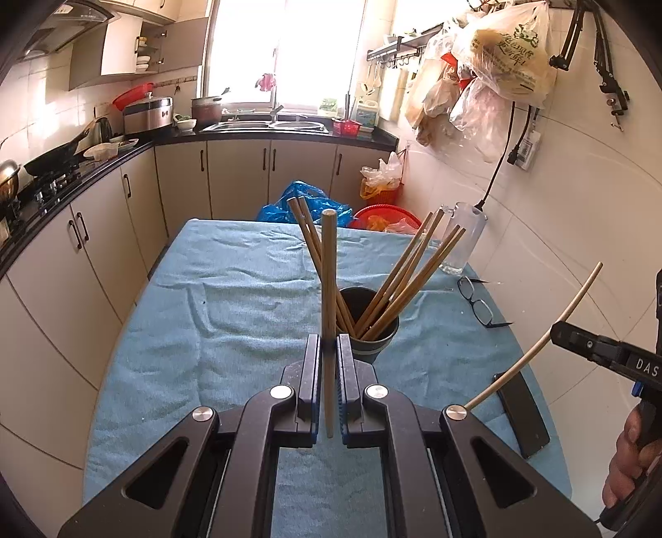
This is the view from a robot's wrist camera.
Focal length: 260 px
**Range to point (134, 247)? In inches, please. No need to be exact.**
I'd say 43 in.

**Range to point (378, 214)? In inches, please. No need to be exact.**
I'd say 40 in.

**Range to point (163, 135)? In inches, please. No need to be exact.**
I'd say 44 in.

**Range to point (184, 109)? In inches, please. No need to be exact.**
I'd say 53 in.

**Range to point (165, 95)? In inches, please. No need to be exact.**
I'd say 49 in.

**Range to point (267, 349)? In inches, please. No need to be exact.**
I'd say 13 in.

